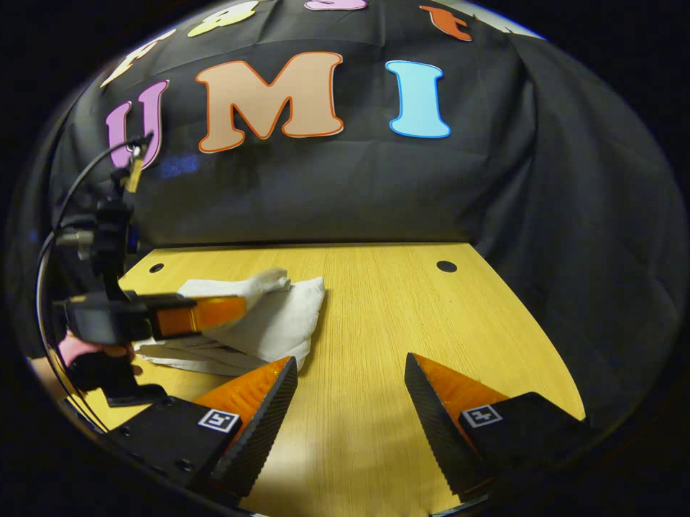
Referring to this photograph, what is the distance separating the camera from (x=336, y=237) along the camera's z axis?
62.1cm

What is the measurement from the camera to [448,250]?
2.071 ft

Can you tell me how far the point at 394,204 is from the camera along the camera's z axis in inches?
22.46

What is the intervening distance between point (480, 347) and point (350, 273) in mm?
337

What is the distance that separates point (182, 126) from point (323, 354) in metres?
0.66

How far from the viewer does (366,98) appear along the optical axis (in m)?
0.42

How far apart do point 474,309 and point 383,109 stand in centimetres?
55.6

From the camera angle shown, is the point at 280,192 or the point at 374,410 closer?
the point at 374,410

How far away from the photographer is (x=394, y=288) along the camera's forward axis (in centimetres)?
49.1

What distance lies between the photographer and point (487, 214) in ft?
2.05

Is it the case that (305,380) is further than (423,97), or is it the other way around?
(423,97)

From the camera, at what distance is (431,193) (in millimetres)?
560

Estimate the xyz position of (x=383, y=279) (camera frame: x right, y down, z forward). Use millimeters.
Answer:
(87, 54, 519)

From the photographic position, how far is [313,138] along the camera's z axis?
46.6cm

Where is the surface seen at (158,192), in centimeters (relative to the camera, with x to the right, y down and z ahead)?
(-52.1, -21.4, 46.4)

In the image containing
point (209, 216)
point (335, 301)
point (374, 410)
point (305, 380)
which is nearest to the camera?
point (374, 410)

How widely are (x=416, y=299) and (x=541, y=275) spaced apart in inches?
21.94
